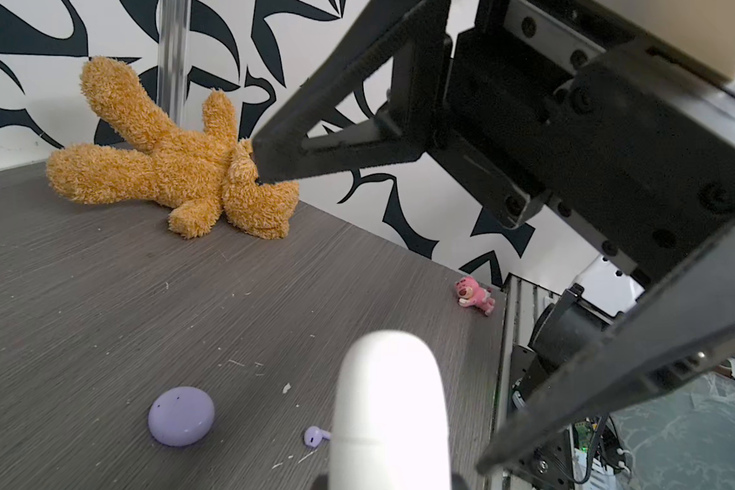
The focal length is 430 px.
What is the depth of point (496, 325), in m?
0.631
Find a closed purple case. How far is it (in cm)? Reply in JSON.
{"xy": [181, 416], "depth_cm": 34.2}
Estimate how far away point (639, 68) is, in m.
0.105
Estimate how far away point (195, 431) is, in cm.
34.0
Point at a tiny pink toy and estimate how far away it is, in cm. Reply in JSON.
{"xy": [477, 295], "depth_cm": 63.9}
